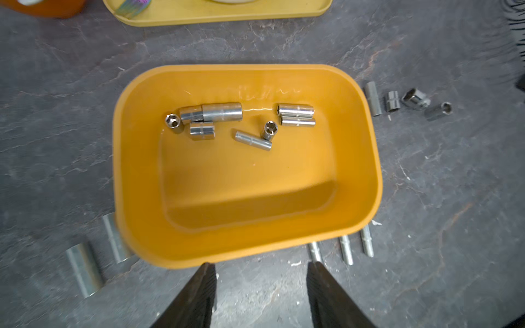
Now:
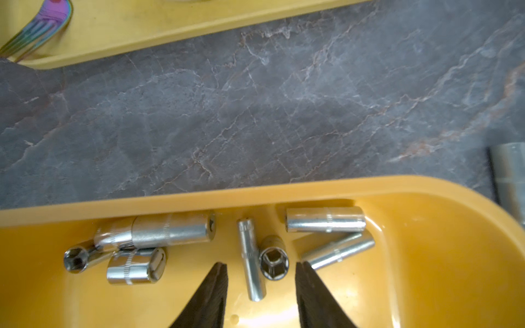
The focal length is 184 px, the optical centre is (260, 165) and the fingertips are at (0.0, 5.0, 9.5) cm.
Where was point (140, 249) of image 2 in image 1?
[204, 122]
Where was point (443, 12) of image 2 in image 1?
[342, 27]
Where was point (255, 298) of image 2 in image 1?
[266, 146]
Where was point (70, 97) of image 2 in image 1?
[149, 45]
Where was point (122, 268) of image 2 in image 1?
[198, 127]
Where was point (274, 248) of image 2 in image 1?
[274, 120]
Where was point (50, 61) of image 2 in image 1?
[142, 22]
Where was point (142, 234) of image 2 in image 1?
[207, 111]
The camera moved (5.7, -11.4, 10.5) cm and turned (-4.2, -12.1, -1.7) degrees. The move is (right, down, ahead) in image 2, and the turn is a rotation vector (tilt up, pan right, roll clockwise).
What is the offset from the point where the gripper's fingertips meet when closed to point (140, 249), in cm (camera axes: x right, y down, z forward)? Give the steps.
In image 1: (204, 122)
Lens distortion: small
With the camera's turn undone = (204, 122) rotated by (4.2, 12.1, 1.7) degrees = (245, 108)
Disparity in y = 108 - 249 = -141 px
Pixels from centre = 108 - 165 = -57 px
Depth = (focal length × move down - pixels from centre × move ahead) / disparity = (184 × (-11.4) - (-57) × 10.5) / (-141) = (-2097.6 - (-598.5)) / (-141) = -1499.1 / (-141) = 10.6 cm
Right of the camera ≈ -7.0 cm
Down from the camera ≈ 4.5 cm
Offset = (right, down, depth) - fingertips = (-7.0, 4.5, 10.6) - (0.0, 5.0, 9.5) = (-7.0, -0.5, 1.1) cm
Is that point where the fingertips would close? no
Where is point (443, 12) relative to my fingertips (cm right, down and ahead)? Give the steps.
In image 1: (342, 27)
Lens distortion: small
With the camera's turn undone = (342, 27) rotated by (4.2, 12.1, 1.7) degrees = (408, -13)
Disparity in x = 408 - 443 = -35 px
Pixels from centre = 408 - 260 = 148 px
Depth = (focal length × move right - pixels from centre × move ahead) / disparity = (184 × 5.7 - 148 × 10.5) / (-35) = (1048.8 - 1554) / (-35) = -505.2 / (-35) = 14.4 cm
Right of the camera ≈ 14.3 cm
Down from the camera ≈ -11.3 cm
Offset = (right, down, depth) - fingertips = (14.3, -11.3, 14.4) - (0.0, 5.0, 9.5) = (14.3, -16.3, 4.9) cm
Is that point where the fingertips would close? no
